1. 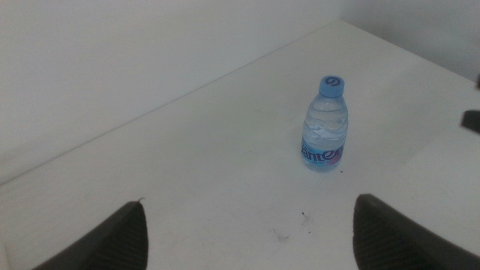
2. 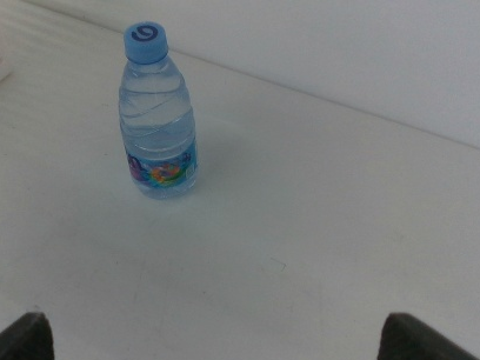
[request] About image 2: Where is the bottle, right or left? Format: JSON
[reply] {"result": "left"}
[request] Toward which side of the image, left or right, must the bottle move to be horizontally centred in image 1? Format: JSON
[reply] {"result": "left"}
